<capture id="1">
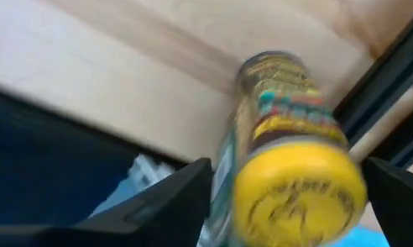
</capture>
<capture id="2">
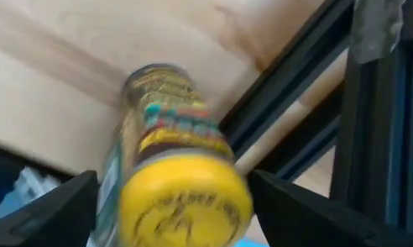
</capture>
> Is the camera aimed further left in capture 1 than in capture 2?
yes
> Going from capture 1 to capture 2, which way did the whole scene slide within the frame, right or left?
left
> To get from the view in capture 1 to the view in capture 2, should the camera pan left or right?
right
